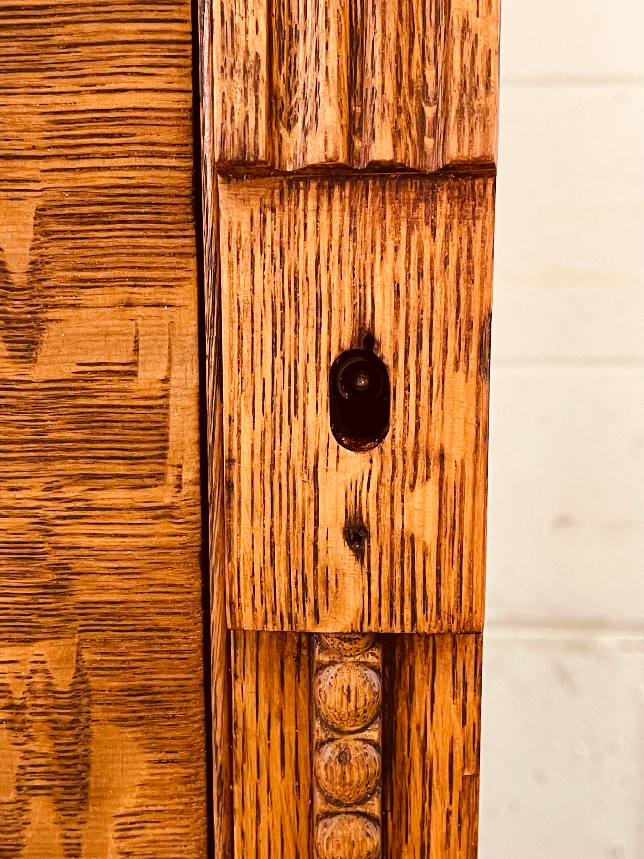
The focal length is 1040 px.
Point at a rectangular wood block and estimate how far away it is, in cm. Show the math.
Pixel: (284, 400)
Edges: (356, 180), (356, 627)
Size in pixels = 627 - 180 = 447 px
True size ~ 10.2 cm
Depth = focal length * true size / size in pixels = 1040 * 10.2 / 447 = 23.7 cm
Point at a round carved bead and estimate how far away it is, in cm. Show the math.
Pixel: (348, 695)
Edges: (332, 665), (363, 727)
Size in pixels = sqrt((363 - 332)**2 + (727 - 665)**2) = 69 px
True size ~ 1.6 cm
Depth = focal length * true size / size in pixels = 1040 * 1.6 / 69 = 24.1 cm
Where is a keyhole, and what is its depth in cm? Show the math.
Pixel: (359, 398)
Edges: (358, 450), (367, 334)
Size in pixels = sqrt((367 - 358)**2 + (450 - 334)**2) = 116 px
True size ~ 2.7 cm
Depth = focal length * true size / size in pixels = 1040 * 2.7 / 116 = 24.2 cm
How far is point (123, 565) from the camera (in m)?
0.26
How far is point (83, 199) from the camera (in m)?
0.25
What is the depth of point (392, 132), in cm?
22.8
